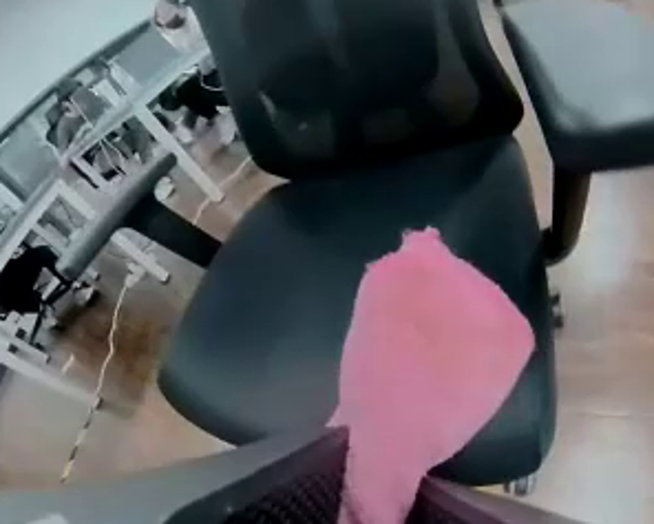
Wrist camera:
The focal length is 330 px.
Would the spot at (529, 295) be farther from the viewpoint than the spot at (191, 385)? No.
What's the distance between the spot at (566, 219) and the spot at (529, 295) (centimetres)? The straight-line distance between the spot at (566, 219) and the spot at (529, 295) is 10.3 cm.
Can you see whether the spot at (566, 219) or the spot at (301, 182) is farther from the camera? Ranking the spot at (566, 219) and the spot at (301, 182) by depth, the farther comes out as the spot at (301, 182).
Which is further into the scene, the spot at (493, 301) or the spot at (155, 211)? Between the spot at (493, 301) and the spot at (155, 211), the more distant from the lens is the spot at (155, 211).
Estimate the distance that separates the spot at (493, 301) and the spot at (301, 182). In centimetres, please. The spot at (493, 301) and the spot at (301, 182) sit about 54.4 cm from each other.
Distance between the spot at (155, 211) and the spot at (248, 396) please
In centimetres, please. In the real scene, the spot at (155, 211) and the spot at (248, 396) are separated by 32.3 cm, point to point.
Give me the depth of the spot at (248, 396). In centimetres, please. The spot at (248, 396) sits 34.8 cm from the camera.
